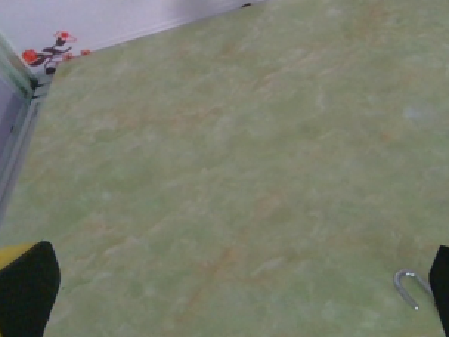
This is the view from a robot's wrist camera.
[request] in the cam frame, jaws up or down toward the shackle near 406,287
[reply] Down.
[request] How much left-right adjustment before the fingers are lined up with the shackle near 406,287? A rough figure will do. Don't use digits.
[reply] Right by five inches.
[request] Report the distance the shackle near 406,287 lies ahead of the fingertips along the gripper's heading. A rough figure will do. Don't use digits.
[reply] Five inches.
